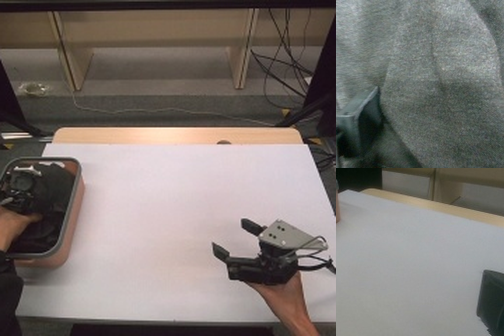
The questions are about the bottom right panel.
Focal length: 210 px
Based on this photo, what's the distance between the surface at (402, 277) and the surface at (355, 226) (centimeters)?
approx. 20.5 centimeters
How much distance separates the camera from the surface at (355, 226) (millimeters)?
approx. 468 millimeters
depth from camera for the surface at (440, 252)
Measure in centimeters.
approx. 39.7 centimeters
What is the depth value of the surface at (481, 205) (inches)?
approx. 88.4 inches
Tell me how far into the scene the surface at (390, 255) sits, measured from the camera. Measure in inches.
approx. 15.0 inches
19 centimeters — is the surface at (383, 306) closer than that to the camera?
nope
